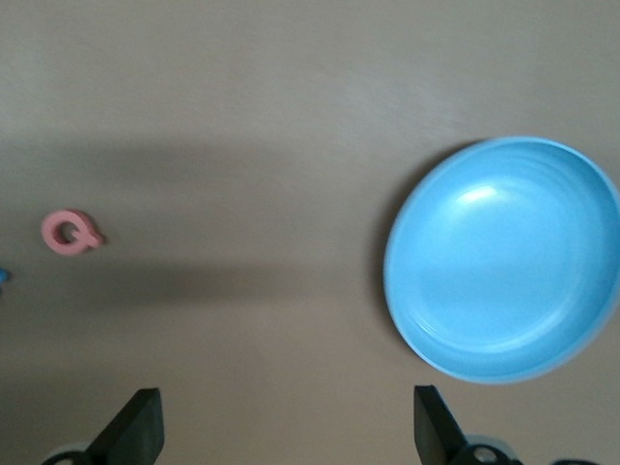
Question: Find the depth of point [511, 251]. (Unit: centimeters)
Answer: 34.9 centimeters.

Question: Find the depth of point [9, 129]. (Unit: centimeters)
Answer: 30.0 centimeters.

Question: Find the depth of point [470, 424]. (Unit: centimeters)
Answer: 38.5 centimeters.

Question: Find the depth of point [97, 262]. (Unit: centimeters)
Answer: 32.4 centimeters.

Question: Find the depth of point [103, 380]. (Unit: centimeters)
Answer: 34.3 centimeters.

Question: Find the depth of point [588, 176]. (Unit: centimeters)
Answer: 32.5 centimeters.

